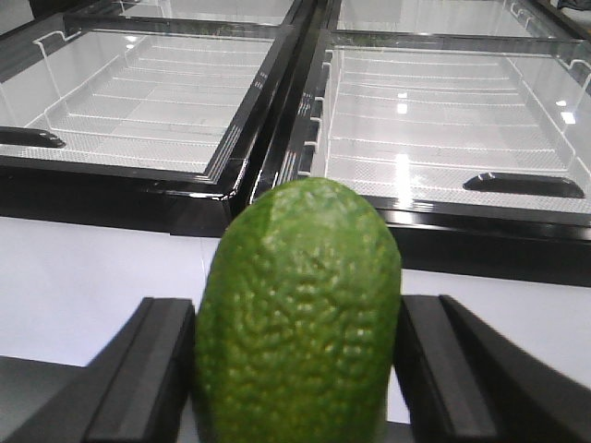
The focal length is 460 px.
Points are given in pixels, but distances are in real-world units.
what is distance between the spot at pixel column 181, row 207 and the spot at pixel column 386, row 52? Approximately 74.1 cm.
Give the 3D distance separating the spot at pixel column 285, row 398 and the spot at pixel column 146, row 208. Approximately 59.4 cm.
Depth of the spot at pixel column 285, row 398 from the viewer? Approximately 9.4 cm.
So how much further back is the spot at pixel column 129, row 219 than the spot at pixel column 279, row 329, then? Approximately 57.1 cm.
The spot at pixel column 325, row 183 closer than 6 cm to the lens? Nope.
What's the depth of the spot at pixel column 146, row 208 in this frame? Approximately 64.9 cm.
